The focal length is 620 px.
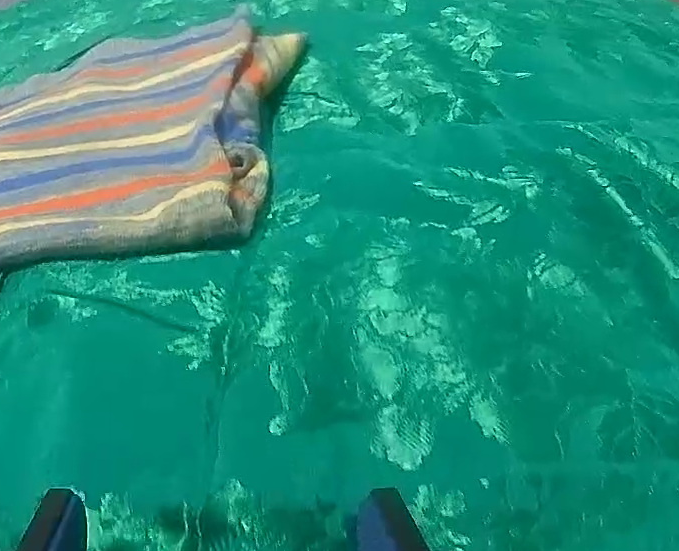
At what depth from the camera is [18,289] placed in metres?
0.199

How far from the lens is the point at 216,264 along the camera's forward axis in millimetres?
198

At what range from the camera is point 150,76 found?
34.2 centimetres

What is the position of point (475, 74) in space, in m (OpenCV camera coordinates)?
(0.071, -0.101, 0.294)

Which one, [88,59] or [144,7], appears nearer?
[88,59]

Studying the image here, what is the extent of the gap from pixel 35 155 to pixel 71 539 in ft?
0.831

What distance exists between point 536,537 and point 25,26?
2.707ft

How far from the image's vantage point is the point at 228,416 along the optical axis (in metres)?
0.143

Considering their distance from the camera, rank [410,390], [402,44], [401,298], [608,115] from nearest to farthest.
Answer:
[410,390], [401,298], [608,115], [402,44]

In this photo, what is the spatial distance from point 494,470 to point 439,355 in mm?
36

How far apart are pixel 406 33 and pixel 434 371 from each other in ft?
0.875

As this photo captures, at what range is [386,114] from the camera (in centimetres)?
27.5

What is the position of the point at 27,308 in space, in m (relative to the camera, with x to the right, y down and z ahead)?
(-0.105, 0.010, 0.188)

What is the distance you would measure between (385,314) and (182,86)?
211 mm

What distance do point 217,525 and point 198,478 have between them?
0.045 feet

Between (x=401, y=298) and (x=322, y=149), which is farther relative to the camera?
(x=322, y=149)

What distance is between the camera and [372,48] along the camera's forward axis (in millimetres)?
345

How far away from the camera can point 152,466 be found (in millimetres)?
134

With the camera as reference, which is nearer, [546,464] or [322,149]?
[546,464]

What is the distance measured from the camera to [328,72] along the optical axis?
1.067 feet

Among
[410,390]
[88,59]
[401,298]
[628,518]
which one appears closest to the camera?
[628,518]

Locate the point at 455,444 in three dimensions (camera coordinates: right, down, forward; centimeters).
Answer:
(2.7, 3.7, 13.3)

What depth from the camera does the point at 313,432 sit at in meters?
0.138
